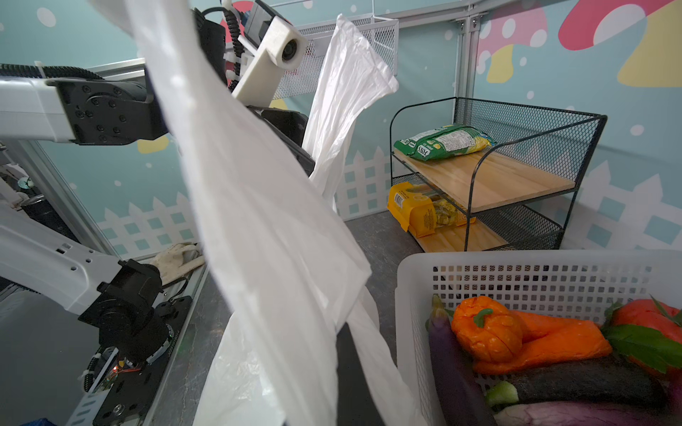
camera depth of the surface at column 149, row 356 - 0.386 metres.
the surface at column 140, row 358 distance from lens - 0.379 metres.
the surface at column 555, row 301 camera depth - 0.320 metres.
the surface at column 144, row 146 to the surface at column 361, row 388 straight line - 0.699 metres.
distant one of the surface at column 399, row 333, the surface at column 361, row 388 - The surface at column 399, row 333.
